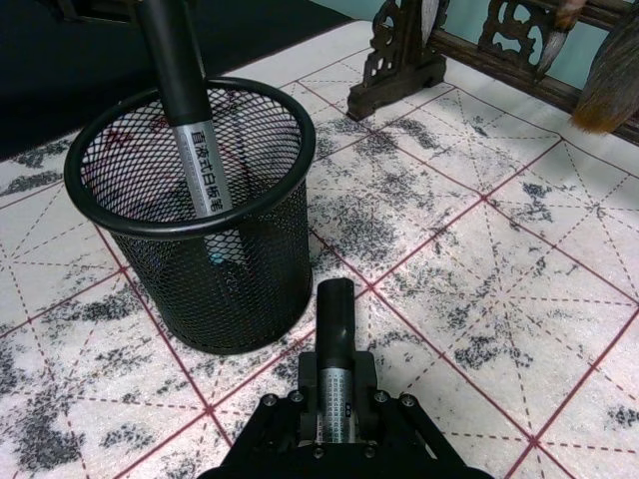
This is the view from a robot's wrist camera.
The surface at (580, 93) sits twenty-two centimetres from the camera.
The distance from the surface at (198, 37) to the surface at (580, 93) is thirty-five centimetres.
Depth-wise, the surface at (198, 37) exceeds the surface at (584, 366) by twenty-two centimetres.
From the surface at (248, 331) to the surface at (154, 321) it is six centimetres.
